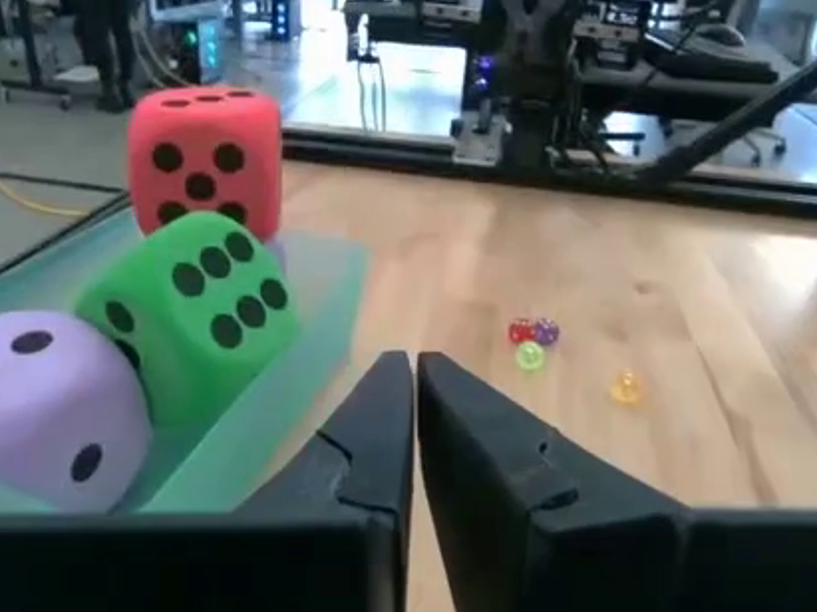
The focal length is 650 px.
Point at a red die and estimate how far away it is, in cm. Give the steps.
Pixel: (207, 136)
Opposite edges: (130, 163), (279, 163)
Apparent span = 279 - 130 = 149 px
Actual span ≈ 7.9 cm
Depth = focal length * actual span / apparent span = 650 * 7.9 / 149 = 34.5 cm
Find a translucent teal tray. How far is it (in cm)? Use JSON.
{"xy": [207, 463], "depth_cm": 26.2}
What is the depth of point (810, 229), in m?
0.66
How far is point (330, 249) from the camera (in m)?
0.42
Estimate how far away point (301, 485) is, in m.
0.06
